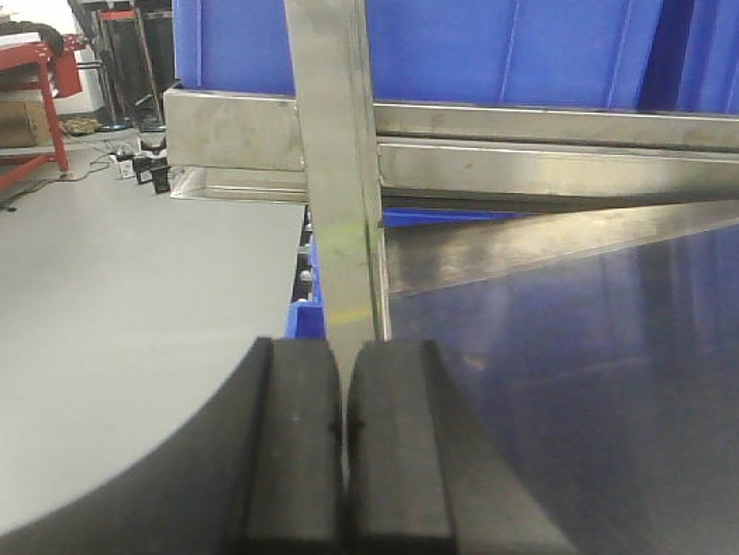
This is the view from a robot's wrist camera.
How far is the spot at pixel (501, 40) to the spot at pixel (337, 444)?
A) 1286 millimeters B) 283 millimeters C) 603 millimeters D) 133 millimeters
C)
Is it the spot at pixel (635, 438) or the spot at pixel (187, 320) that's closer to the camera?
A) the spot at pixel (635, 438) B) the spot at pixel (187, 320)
A)
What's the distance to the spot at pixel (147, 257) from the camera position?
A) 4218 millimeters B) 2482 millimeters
B)
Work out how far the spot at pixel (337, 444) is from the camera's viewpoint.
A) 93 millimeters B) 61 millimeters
A)
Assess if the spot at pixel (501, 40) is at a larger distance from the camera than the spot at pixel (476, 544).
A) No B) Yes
B)
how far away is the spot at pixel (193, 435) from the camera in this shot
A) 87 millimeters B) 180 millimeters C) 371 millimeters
A)
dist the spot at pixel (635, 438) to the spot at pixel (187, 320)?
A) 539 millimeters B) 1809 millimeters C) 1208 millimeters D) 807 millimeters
B)
